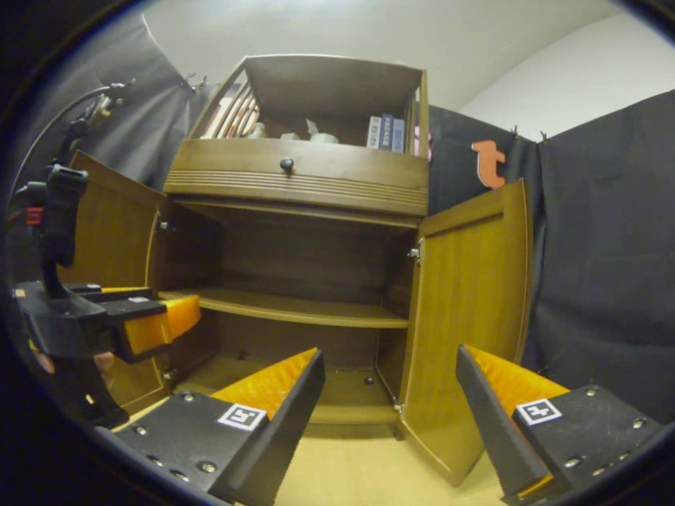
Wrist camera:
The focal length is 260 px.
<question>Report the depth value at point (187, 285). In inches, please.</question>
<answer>The range from the camera to point (187, 285) is 22.6 inches.</answer>
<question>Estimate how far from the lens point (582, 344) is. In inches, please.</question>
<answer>From the lens, point (582, 344) is about 21.5 inches away.</answer>
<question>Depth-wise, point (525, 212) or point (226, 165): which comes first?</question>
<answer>In this photo, of point (525, 212) and point (226, 165), the one closer to the camera is point (525, 212).</answer>
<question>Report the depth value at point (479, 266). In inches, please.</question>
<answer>From where the picture was taken, point (479, 266) is about 10.3 inches away.</answer>
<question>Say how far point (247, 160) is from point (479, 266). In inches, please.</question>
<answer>The segment joining point (247, 160) and point (479, 266) has a length of 18.2 inches.</answer>
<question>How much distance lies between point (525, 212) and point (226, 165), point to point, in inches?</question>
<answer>The distance separating point (525, 212) and point (226, 165) is roughly 20.3 inches.</answer>
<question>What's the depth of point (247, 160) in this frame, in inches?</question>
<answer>The estimated depth of point (247, 160) from the camera is 18.1 inches.</answer>
